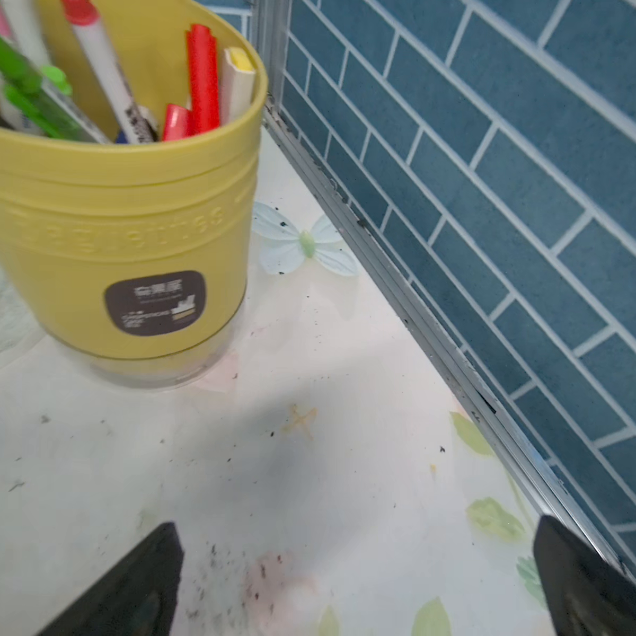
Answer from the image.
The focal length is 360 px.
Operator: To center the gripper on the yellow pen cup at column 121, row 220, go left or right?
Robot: left
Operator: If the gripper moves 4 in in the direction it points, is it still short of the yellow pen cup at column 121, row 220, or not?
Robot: no
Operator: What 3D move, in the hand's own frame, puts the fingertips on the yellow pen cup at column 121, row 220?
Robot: left: 3.0 in, up: 2.6 in, forward: 2.3 in
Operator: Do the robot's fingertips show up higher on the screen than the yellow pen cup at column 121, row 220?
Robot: no
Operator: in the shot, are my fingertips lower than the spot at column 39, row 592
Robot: no
